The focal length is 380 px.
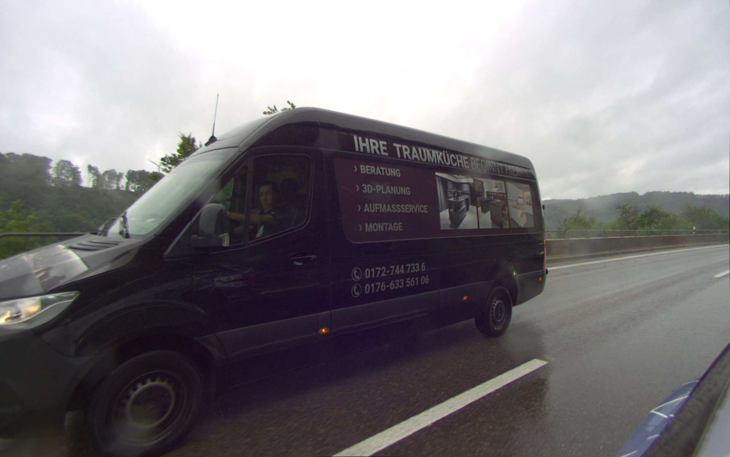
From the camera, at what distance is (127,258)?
2546 millimetres

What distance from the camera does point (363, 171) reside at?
144 inches

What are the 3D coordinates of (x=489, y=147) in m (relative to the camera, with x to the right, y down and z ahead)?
(1.72, -0.98, 5.02)

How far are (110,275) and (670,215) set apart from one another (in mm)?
61517

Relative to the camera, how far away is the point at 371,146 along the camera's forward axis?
3683 millimetres

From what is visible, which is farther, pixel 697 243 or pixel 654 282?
pixel 697 243

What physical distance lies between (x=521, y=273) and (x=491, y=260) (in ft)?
3.45

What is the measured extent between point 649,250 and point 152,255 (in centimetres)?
2648

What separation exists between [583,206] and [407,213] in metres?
46.5

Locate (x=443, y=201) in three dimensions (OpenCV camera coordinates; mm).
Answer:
(976, -252, 4398)

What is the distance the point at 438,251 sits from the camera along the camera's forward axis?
13.8 ft

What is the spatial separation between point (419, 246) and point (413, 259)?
0.21m

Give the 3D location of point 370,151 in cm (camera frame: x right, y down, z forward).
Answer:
(10, -67, 362)

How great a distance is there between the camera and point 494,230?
5.07 metres

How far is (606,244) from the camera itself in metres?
20.4

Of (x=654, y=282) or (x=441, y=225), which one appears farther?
(x=654, y=282)

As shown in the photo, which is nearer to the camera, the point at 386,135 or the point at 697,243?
the point at 386,135

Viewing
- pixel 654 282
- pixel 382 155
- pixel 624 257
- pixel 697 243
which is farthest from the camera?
pixel 697 243

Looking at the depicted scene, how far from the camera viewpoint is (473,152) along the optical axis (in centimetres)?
484

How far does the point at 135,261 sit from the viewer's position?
8.38 ft

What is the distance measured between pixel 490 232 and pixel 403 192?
1.66 metres

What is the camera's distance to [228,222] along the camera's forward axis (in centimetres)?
262

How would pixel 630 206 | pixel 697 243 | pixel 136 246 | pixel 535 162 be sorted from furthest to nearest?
pixel 630 206, pixel 697 243, pixel 535 162, pixel 136 246
